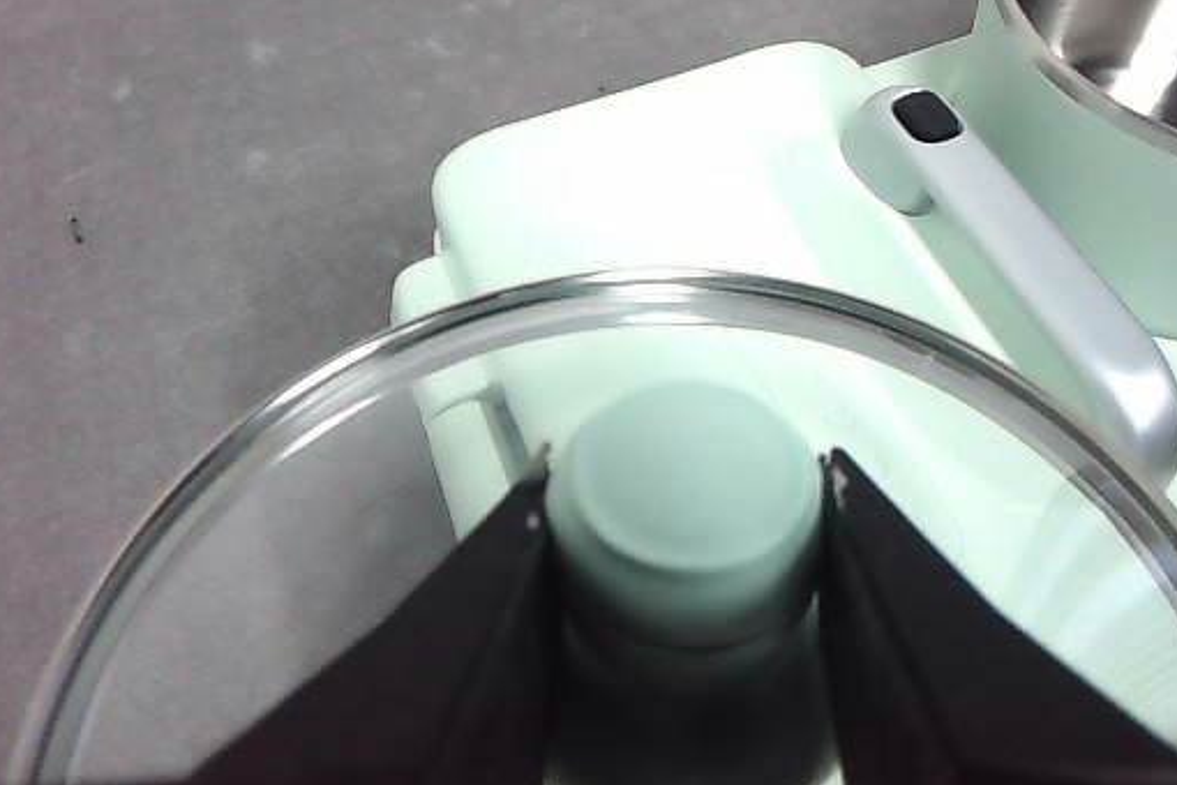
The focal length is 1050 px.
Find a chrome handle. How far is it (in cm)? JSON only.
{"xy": [1058, 319], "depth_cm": 27.9}
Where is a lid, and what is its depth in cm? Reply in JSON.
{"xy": [345, 488], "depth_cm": 16.1}
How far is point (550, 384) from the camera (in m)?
0.176
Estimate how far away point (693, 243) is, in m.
0.333
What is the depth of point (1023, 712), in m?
0.072
